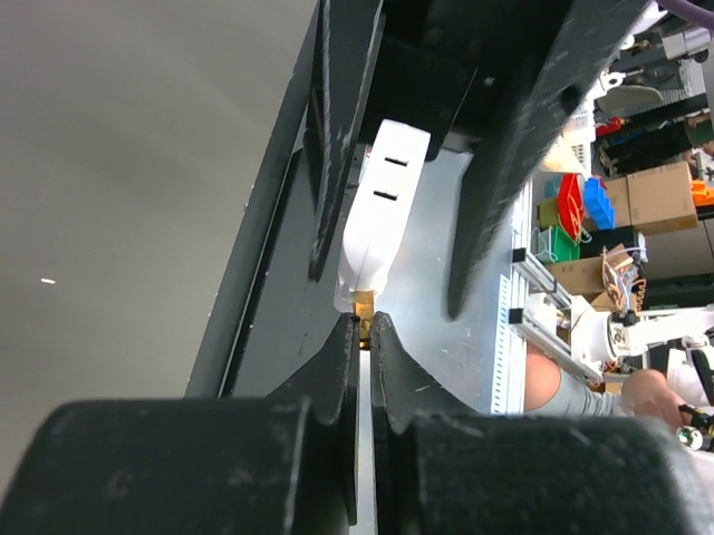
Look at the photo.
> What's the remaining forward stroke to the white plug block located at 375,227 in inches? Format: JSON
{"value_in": 0.3}
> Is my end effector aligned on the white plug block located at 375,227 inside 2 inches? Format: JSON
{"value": true}
